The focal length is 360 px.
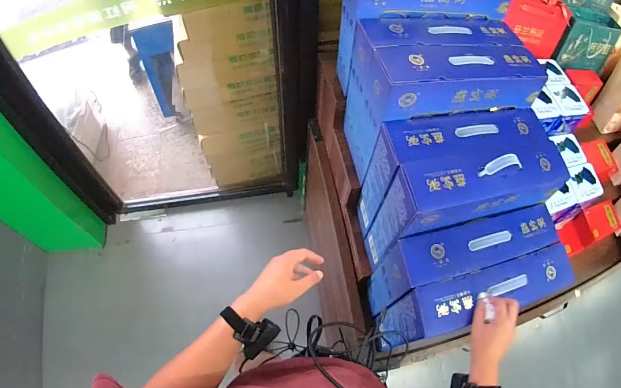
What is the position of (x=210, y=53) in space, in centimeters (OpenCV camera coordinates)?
(-52.5, -75.3, 174.4)

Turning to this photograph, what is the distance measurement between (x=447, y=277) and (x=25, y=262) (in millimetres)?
1643

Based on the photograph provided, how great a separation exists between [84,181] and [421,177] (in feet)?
4.11

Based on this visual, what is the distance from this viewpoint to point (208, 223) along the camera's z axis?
1654 mm

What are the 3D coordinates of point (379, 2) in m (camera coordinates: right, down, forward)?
(0.148, -0.373, 0.619)

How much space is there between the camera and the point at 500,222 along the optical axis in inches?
26.10

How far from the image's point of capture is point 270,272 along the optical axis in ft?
1.79

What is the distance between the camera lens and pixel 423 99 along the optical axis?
601mm

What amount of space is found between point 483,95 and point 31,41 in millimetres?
1200

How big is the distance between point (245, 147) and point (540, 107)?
115.2 cm

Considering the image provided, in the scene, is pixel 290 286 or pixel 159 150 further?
pixel 159 150

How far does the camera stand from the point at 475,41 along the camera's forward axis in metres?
0.63

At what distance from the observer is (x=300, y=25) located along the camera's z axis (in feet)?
2.83

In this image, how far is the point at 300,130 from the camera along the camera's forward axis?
1.25m

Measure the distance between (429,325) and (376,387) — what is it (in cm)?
13.8

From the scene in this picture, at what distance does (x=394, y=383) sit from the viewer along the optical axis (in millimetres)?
1405

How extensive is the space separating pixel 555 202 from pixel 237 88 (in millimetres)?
1076

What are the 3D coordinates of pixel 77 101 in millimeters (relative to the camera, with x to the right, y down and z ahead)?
(-1203, -475, 1510)

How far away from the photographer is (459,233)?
646 millimetres
